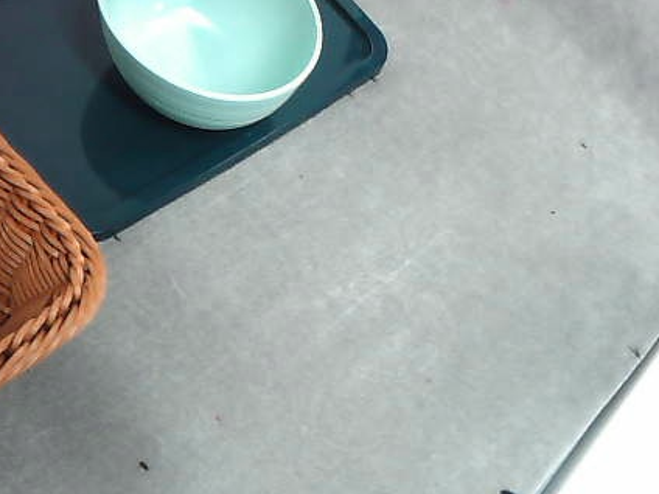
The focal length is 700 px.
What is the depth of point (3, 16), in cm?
39.6
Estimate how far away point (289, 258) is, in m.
0.402
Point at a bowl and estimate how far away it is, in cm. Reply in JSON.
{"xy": [215, 48], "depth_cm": 43.7}
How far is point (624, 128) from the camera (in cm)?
53.6
